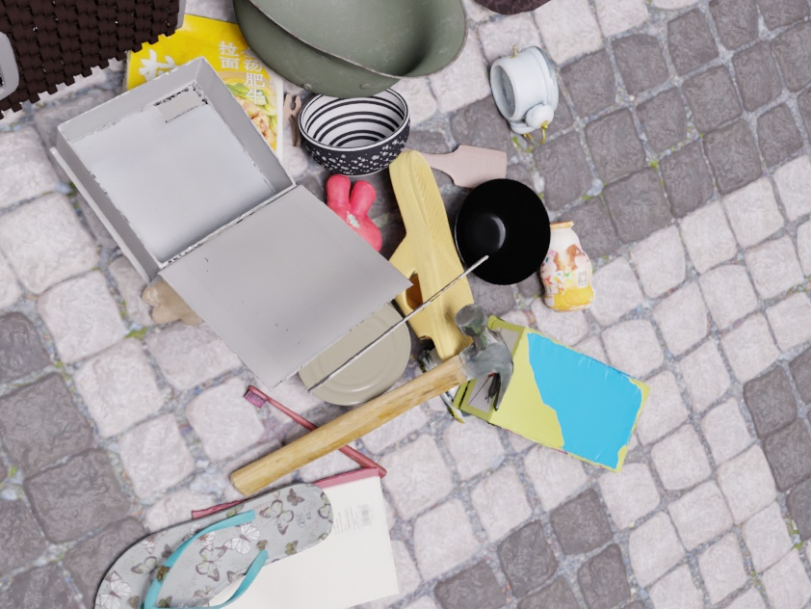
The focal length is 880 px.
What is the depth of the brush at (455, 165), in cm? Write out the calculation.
Edge pixels: (427, 165), (506, 154)
True span across the view ~ 9.5 cm
Span in pixels = sqrt((506 - 427)**2 + (165 - 154)**2) = 80 px
Depth = focal length * true span / span in pixels = 880 * 9.5 / 80 = 104.5 cm
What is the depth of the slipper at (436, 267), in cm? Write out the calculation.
Edge pixels: (394, 159), (452, 356)
True span across the view ~ 23.0 cm
Span in pixels = sqrt((452 - 394)**2 + (356 - 159)**2) = 205 px
Depth = focal length * true span / span in pixels = 880 * 23.0 / 205 = 98.7 cm
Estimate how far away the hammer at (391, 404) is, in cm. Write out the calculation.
Edge pixels: (240, 493), (488, 315)
True span across the view ~ 32.4 cm
Span in pixels = sqrt((488 - 240)**2 + (493 - 315)**2) = 305 px
Depth = focal length * true span / span in pixels = 880 * 32.4 / 305 = 93.5 cm
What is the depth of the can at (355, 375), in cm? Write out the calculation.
Edge pixels: (313, 394), (408, 325)
True span across the view ~ 12.6 cm
Span in pixels = sqrt((408 - 313)**2 + (394 - 325)**2) = 117 px
Depth = focal length * true span / span in pixels = 880 * 12.6 / 117 = 94.8 cm
